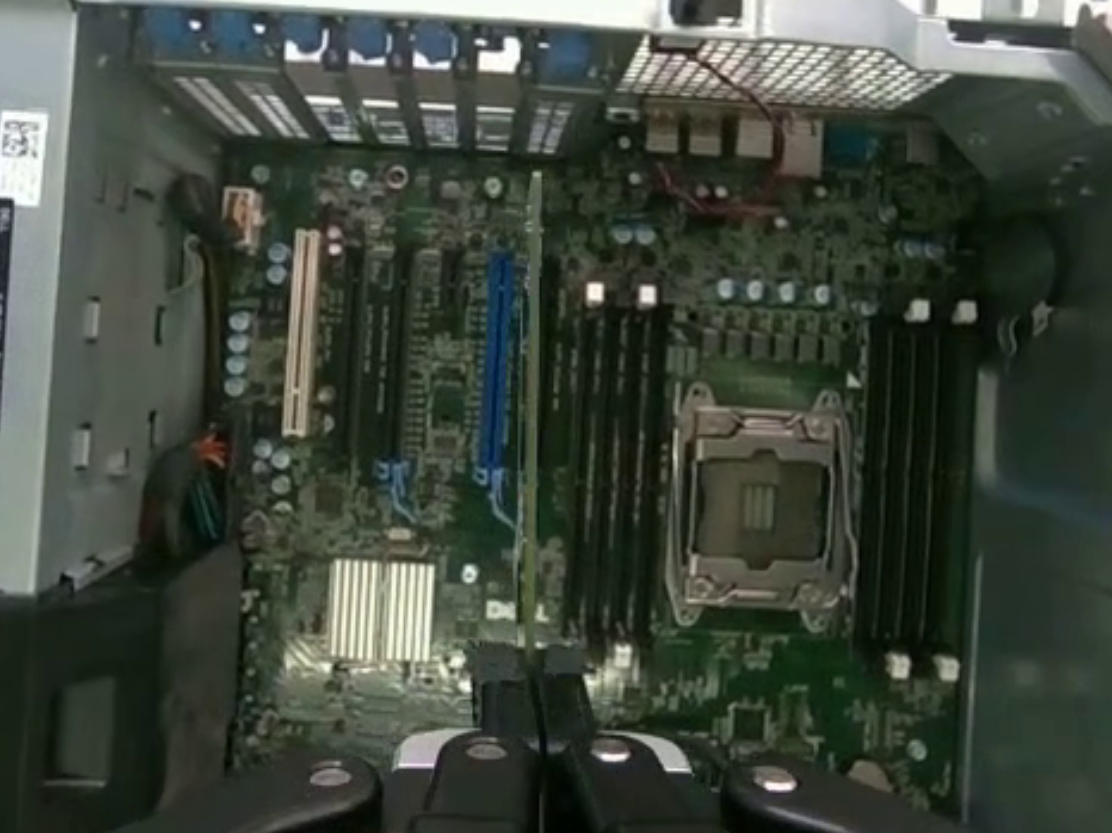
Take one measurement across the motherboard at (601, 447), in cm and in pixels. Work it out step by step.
Real size ≈ 31.0 cm
Edges: (231, 431), (965, 464)
Size in the image = sqrt((965 - 231)^2 + (464 - 431)^2) = 735 px
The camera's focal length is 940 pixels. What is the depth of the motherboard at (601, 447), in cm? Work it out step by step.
Distance = focal length * real size / size in the image = 940 * 31.0 / 735 = 39.6 cm
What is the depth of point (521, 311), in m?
0.40
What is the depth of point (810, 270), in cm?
40.2
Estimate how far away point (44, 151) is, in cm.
25.6
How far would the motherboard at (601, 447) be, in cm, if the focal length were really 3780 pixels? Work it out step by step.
Distance = focal length * real size / size in the image = 3780 * 31.0 / 735 = 159.4 cm
